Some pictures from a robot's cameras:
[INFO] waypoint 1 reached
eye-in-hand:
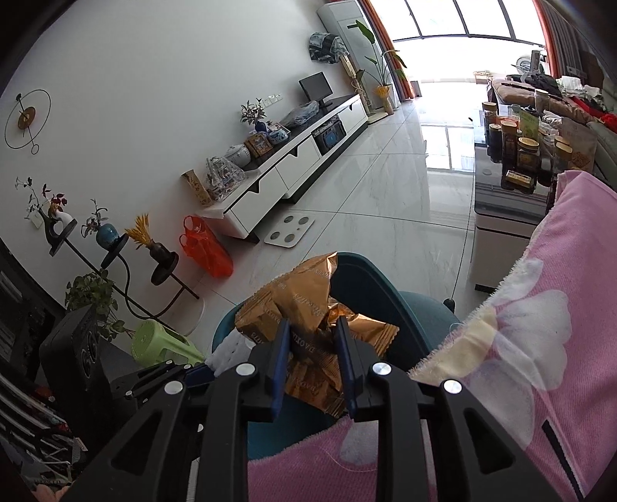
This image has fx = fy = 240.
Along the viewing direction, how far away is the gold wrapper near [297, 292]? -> It's 0.13m away.
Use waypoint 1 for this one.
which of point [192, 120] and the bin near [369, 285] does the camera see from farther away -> Point [192, 120] is deeper.
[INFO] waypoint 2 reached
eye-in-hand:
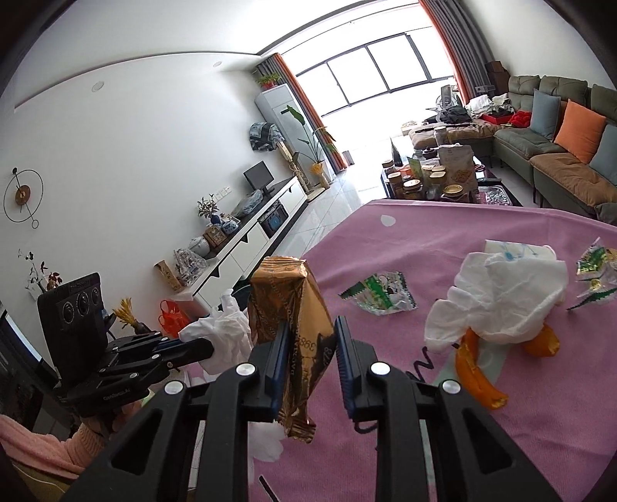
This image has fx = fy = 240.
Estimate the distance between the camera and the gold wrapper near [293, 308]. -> 0.12m or so.
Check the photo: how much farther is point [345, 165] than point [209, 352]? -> 3.23m more distance.
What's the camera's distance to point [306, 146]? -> Roughly 2.94m.
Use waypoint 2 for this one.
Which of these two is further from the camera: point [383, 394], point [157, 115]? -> I think point [157, 115].
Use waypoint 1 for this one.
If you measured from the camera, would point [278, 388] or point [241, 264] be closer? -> Point [278, 388] is nearer.
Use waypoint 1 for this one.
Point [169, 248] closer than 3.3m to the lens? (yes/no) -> Yes
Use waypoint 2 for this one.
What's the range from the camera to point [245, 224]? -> Depth: 2.00m.
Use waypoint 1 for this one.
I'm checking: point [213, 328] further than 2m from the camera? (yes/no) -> No
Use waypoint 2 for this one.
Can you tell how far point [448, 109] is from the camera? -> Somewhere near 1.86m.
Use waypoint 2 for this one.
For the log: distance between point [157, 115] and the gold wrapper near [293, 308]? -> 2.55m
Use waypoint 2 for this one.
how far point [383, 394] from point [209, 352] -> Close to 0.15m.
